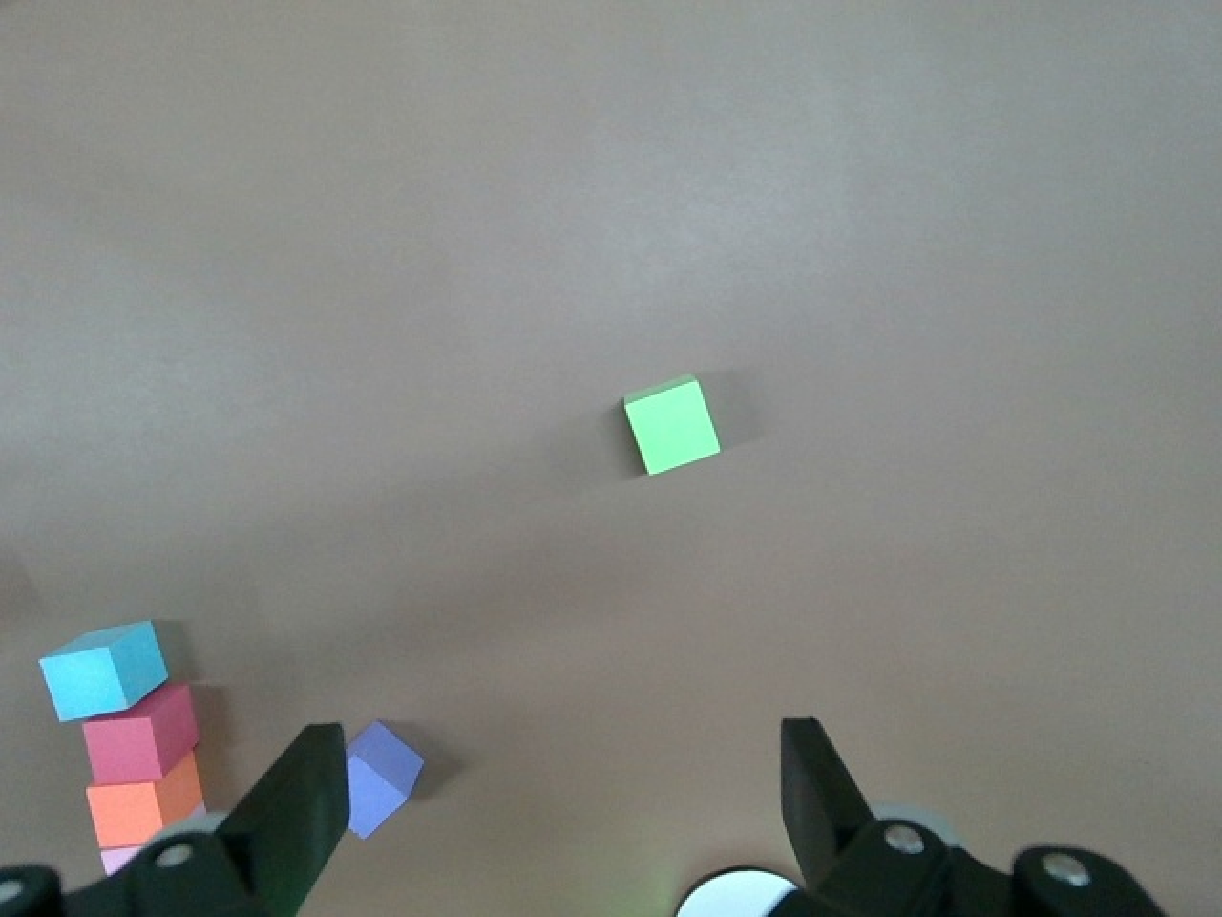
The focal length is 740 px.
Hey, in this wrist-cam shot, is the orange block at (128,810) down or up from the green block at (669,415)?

Down

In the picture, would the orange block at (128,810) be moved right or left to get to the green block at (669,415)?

Right

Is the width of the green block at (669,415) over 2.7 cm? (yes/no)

Yes

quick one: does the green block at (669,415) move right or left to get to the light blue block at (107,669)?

Left

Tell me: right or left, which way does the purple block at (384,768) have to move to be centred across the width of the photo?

Right

